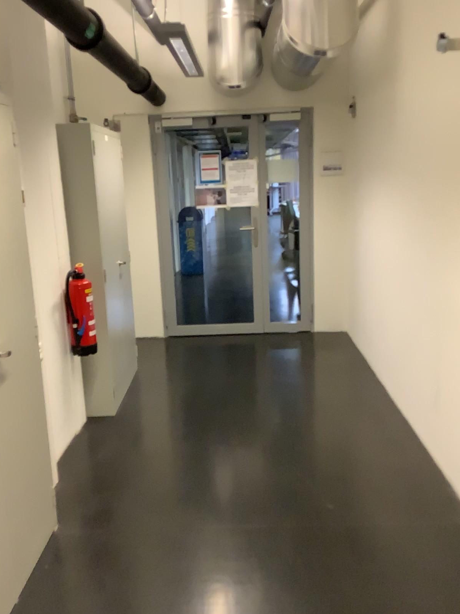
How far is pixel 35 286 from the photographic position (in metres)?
3.27

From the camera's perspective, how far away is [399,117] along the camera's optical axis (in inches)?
145

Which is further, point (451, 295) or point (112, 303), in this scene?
point (112, 303)

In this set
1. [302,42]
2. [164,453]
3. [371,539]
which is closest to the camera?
[371,539]

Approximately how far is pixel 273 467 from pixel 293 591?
989 mm

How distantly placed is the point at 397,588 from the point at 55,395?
2040mm

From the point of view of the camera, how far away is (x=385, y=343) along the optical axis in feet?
14.0

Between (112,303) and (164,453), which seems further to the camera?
(112,303)

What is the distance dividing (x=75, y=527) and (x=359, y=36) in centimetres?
390

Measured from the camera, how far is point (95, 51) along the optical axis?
284cm

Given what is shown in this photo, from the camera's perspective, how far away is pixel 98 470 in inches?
130

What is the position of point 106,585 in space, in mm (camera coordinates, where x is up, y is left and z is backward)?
(-1088, 481, -2373)

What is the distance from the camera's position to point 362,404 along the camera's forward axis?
412cm

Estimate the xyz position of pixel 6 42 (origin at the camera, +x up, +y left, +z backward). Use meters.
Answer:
(1.19, 1.01, -2.71)

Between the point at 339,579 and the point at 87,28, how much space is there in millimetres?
2523

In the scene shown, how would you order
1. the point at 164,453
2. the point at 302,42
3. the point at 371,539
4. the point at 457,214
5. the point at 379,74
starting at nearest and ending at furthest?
the point at 371,539, the point at 457,214, the point at 164,453, the point at 302,42, the point at 379,74

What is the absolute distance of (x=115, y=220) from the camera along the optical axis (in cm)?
399

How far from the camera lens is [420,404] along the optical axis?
3479 millimetres

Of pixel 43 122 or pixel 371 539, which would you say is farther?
pixel 43 122

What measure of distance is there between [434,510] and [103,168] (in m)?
2.76

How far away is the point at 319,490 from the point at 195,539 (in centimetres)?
70

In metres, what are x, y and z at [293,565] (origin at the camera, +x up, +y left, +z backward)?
(-1.04, -0.26, -2.46)

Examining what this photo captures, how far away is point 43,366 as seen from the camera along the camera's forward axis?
11.0 ft
